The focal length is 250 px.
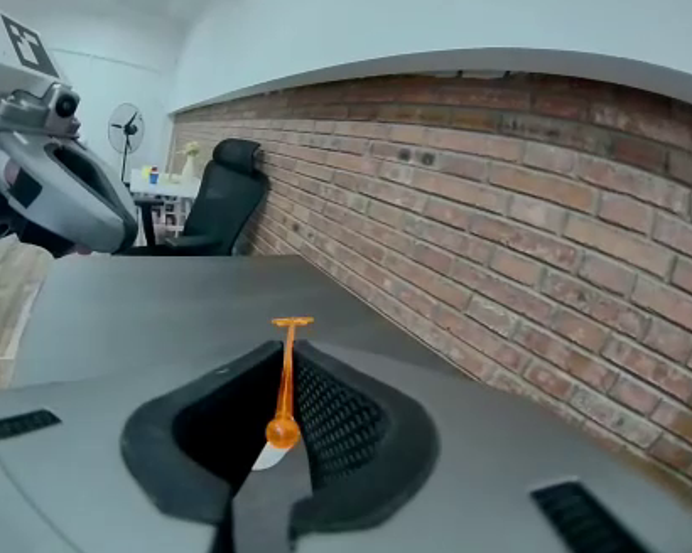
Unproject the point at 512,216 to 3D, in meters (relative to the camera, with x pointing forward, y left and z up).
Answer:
(0.498, -0.351, 0.110)

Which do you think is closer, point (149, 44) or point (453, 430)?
point (453, 430)

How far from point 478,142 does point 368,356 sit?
527mm

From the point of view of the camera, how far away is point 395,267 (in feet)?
2.294

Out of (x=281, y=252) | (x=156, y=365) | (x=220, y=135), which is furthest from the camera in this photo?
(x=220, y=135)

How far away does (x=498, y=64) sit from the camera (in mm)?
388

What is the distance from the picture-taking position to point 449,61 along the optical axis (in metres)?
0.435

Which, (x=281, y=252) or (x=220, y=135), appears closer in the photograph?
(x=281, y=252)

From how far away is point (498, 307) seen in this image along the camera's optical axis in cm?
53.8

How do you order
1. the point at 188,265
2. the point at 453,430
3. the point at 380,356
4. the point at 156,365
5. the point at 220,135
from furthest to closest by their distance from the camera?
the point at 220,135, the point at 188,265, the point at 380,356, the point at 453,430, the point at 156,365

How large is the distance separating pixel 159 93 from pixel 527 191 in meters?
4.340

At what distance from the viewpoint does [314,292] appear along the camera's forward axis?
727mm

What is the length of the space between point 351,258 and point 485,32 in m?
0.657

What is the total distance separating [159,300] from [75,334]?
18.5 centimetres

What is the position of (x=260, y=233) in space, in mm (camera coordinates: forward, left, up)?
(1133, 394, 194)

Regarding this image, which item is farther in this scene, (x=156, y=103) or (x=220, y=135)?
(x=156, y=103)

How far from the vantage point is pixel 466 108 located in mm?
511

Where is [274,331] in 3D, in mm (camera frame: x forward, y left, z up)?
(522, 145, -117)

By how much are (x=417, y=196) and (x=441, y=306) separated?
0.902 ft

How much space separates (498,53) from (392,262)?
21.21 inches

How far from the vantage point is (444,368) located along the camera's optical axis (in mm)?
586

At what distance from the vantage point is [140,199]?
985 millimetres

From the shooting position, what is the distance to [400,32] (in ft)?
1.443
